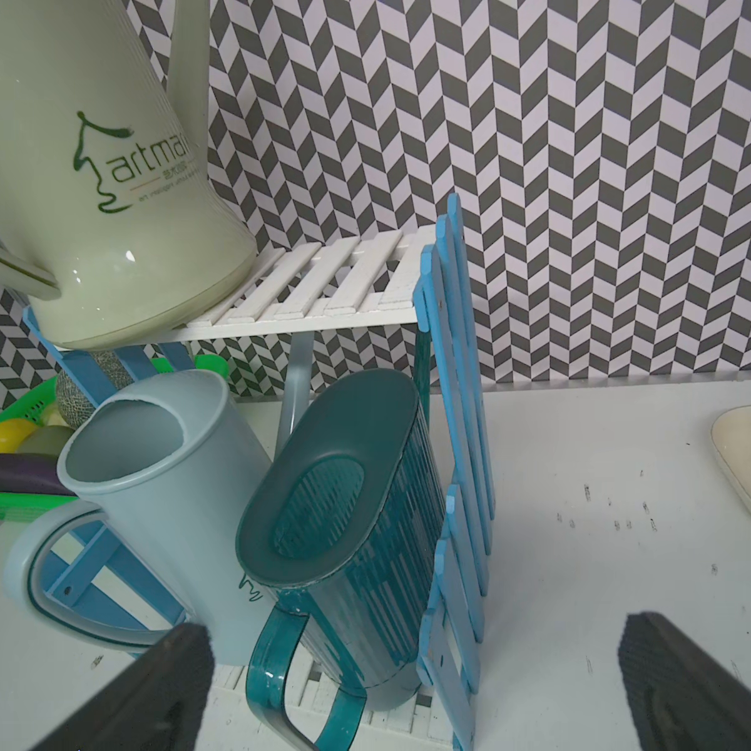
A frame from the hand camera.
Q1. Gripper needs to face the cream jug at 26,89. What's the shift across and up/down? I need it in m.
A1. 0.138 m left and 0.112 m up.

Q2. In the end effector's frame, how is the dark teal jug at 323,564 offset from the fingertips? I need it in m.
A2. 0.025 m left, 0.079 m down and 0.087 m forward.

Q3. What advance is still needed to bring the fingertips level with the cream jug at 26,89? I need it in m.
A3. Approximately 0.133 m.

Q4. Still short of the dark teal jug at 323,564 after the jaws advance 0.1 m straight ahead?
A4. No.

